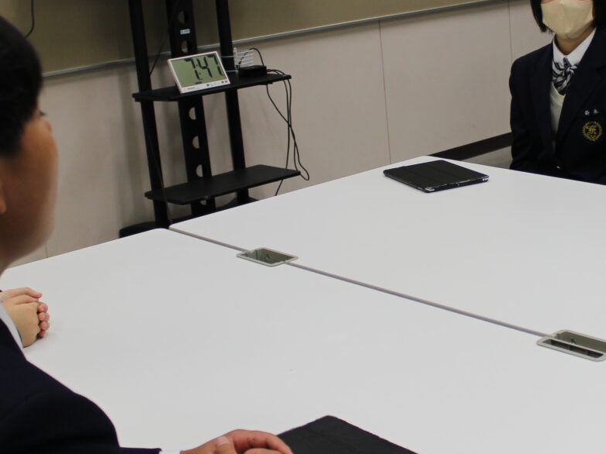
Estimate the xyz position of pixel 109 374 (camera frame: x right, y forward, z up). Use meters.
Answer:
(-0.29, 1.64, -0.22)

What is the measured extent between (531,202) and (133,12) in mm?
2183

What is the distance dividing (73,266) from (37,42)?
198 cm

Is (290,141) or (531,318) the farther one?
(290,141)

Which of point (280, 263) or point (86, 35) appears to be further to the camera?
point (86, 35)

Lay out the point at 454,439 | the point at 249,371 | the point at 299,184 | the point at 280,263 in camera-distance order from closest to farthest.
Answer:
the point at 454,439 → the point at 249,371 → the point at 280,263 → the point at 299,184

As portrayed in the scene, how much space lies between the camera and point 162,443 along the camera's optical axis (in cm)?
139

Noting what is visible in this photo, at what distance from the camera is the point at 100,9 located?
4121 mm

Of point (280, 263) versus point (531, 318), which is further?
point (280, 263)

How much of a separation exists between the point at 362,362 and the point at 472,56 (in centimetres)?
400

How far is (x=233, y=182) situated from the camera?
167 inches

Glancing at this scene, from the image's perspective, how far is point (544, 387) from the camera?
140 centimetres

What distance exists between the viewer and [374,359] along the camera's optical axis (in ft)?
5.13

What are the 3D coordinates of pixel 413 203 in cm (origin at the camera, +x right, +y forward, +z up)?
(25, 240, 5)

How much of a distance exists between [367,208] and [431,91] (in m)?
2.94

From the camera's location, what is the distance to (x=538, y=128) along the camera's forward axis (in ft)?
9.56

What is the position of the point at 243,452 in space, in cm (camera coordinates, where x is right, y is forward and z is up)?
(-6, 120, -25)

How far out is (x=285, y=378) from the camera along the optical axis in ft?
5.05

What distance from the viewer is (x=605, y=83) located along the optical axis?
9.11 ft

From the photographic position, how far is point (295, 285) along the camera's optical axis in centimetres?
193

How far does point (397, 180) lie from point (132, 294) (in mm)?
846

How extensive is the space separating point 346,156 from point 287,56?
578mm

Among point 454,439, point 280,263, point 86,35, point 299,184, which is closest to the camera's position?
point 454,439
